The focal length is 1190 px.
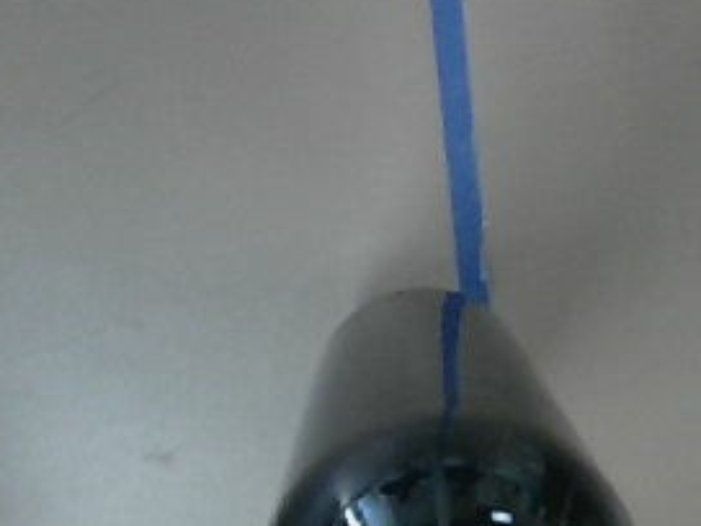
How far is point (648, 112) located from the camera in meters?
0.377

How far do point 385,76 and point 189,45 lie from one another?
0.061 metres

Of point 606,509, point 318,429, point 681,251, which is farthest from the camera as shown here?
point 681,251

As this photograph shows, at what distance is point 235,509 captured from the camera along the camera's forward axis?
39.7 centimetres

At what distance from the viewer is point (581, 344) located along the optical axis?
1.269ft

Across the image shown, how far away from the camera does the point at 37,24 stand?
0.379 metres

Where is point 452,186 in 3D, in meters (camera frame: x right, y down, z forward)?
(0.033, -0.024, 0.381)

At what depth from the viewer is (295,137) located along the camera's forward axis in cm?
38.1

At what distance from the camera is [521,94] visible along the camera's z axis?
0.377 m

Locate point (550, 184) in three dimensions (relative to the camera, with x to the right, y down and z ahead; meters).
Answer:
(0.064, -0.025, 0.380)

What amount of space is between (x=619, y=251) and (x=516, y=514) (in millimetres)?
202

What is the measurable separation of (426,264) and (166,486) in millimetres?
114

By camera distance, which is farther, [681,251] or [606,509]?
[681,251]

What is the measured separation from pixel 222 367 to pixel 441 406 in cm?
17.9

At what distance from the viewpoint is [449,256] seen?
384 mm

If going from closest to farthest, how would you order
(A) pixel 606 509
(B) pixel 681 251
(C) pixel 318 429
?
(A) pixel 606 509 → (C) pixel 318 429 → (B) pixel 681 251

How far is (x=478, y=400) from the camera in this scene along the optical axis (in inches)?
9.00

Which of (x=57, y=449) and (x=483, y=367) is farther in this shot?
(x=57, y=449)

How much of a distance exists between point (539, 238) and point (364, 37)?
0.084m

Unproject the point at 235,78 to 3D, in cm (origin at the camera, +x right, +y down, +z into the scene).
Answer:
(-3.5, -5.7, 37.9)

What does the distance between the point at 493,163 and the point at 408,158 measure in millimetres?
27

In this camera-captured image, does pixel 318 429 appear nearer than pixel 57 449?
Yes

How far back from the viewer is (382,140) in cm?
38.0
